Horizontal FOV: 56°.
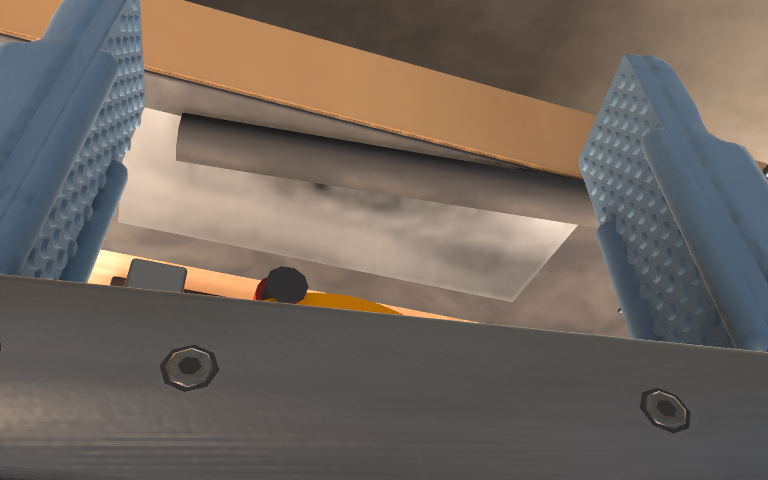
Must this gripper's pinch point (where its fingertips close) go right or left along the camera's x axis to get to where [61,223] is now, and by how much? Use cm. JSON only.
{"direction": "left", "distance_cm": 4.6}

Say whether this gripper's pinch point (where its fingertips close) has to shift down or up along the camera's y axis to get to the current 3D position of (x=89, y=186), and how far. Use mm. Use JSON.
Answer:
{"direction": "down", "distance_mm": 25}

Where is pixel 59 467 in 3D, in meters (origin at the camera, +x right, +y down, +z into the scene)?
(-0.024, 0.017, 0.054)

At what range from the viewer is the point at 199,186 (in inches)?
15.82

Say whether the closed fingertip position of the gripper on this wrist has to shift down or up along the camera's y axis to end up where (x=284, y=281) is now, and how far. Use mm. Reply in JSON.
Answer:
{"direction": "down", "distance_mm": 54}

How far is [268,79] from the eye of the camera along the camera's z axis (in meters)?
0.366

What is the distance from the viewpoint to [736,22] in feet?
4.014

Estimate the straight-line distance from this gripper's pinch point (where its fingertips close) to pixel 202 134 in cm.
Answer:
22.3

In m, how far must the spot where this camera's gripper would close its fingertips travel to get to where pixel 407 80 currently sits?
0.258

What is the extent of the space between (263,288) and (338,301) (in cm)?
3.9

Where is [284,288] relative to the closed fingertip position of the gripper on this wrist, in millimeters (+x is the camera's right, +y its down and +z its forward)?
(-49, 58, 214)

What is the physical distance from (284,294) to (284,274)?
0.012 metres

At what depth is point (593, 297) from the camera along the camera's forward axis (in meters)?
0.483

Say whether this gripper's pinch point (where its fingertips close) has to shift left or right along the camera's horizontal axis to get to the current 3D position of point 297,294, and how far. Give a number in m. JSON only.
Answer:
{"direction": "left", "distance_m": 0.043}

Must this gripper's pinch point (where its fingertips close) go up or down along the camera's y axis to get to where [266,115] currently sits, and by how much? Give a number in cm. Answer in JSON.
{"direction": "up", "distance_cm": 2.9}

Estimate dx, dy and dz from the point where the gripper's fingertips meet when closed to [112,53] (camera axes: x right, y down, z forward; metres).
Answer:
(-0.044, 0.002, -0.029)

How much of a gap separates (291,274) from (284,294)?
0.043 feet

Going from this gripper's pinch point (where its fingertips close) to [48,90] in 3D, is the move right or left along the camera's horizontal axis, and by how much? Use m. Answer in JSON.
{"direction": "left", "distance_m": 0.047}

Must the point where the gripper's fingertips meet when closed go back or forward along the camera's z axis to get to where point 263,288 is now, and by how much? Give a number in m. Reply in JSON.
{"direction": "forward", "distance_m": 0.217}

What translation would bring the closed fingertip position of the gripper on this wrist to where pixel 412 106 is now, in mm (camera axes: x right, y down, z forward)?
(16, -38, 240)
